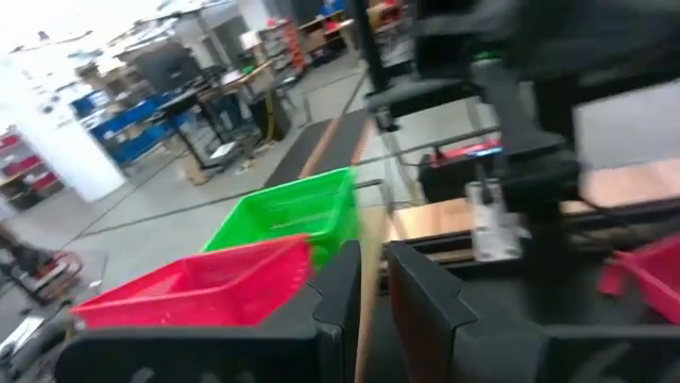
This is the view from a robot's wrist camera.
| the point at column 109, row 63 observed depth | 4.5 m |
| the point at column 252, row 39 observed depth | 4.6 m |
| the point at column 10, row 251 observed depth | 2.6 m |
